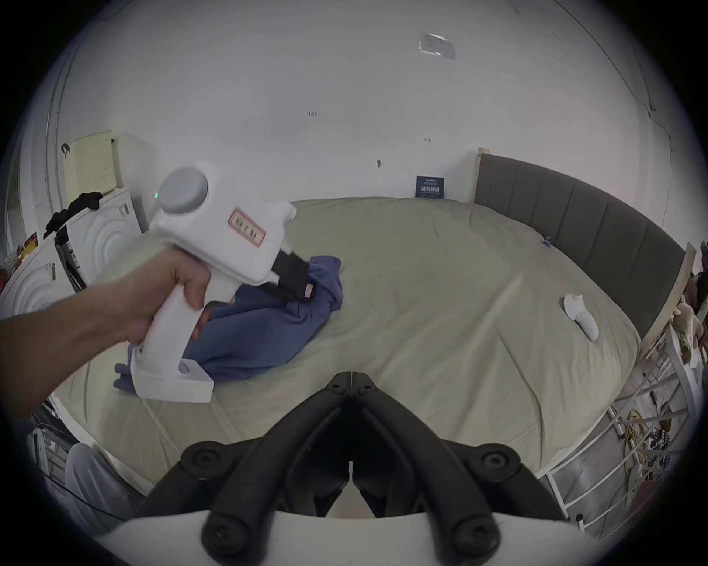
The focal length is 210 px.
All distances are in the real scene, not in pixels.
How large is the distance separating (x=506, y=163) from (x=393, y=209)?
0.631 metres

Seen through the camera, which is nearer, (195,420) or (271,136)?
(195,420)

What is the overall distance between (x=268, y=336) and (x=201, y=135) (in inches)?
49.25

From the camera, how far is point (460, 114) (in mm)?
823

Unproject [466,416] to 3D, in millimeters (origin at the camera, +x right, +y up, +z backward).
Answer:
(137, -163, -198)

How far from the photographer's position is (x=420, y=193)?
3.608 ft

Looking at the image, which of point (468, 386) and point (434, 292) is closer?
point (468, 386)

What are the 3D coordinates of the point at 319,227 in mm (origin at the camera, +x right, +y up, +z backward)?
(-113, 183, -661)

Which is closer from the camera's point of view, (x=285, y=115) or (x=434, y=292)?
(x=434, y=292)

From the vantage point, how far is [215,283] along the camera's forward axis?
0.140 m

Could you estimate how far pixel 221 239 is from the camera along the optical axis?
124 mm

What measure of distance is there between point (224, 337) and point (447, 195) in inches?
50.56

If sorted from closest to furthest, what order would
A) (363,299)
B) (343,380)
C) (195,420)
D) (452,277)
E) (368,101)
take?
(343,380), (195,420), (363,299), (452,277), (368,101)

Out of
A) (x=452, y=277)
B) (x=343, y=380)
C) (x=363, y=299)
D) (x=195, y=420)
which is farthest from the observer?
(x=452, y=277)

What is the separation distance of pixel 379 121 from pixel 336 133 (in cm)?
23.2

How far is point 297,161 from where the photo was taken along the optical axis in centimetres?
94.2

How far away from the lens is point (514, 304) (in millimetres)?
351

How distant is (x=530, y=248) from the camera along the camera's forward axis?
52.8 cm

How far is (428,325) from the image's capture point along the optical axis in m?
0.323

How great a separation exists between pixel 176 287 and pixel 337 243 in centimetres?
46.3

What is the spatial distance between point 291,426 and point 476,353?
0.990 ft

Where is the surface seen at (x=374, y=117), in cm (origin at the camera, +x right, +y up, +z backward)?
(10.1, 84.3, -84.5)

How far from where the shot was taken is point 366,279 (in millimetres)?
424
